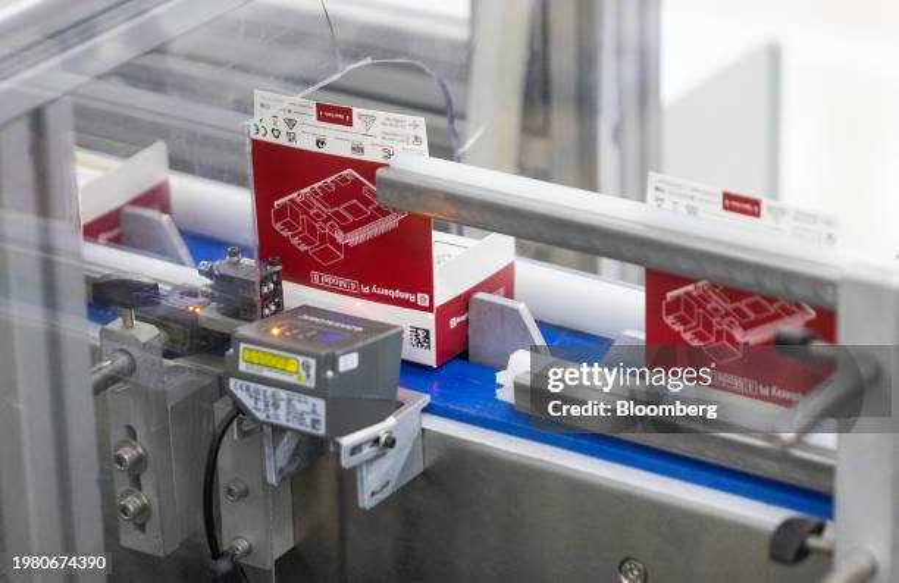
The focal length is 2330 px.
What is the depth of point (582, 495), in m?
1.07
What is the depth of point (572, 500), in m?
1.07
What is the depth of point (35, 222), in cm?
105.6
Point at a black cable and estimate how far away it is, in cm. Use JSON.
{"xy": [212, 483], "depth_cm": 112.1}
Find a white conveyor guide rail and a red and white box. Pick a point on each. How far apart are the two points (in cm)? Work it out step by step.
White conveyor guide rail: at (611, 228), depth: about 103.4 cm
Red and white box: at (362, 229), depth: about 113.0 cm
Difference in the image plane: about 11.4 cm
Depth difference = 113.0 - 103.4 = 9.6 cm
Total distance = sqrt(difference in the image plane^2 + depth difference^2) = sqrt(11.4^2 + 9.6^2) = 14.9 cm
